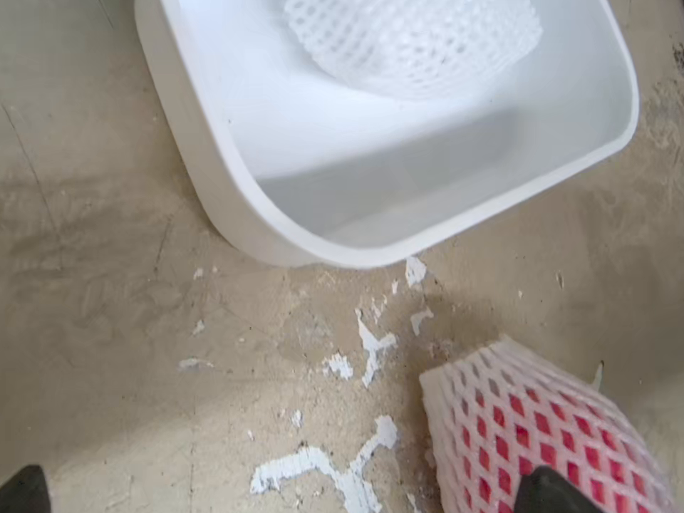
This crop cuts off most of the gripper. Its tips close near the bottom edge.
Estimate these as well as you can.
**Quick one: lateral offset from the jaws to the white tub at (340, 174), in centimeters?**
Right: 2.6cm.

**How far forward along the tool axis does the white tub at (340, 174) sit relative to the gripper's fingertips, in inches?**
~6.2in.

